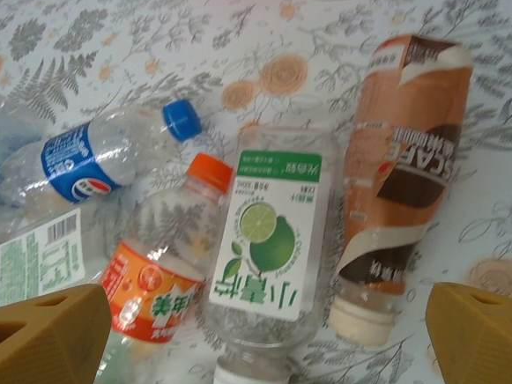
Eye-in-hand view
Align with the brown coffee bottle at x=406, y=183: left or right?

right

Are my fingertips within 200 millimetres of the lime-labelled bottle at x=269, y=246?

yes

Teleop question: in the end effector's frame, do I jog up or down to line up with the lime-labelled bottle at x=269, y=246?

down

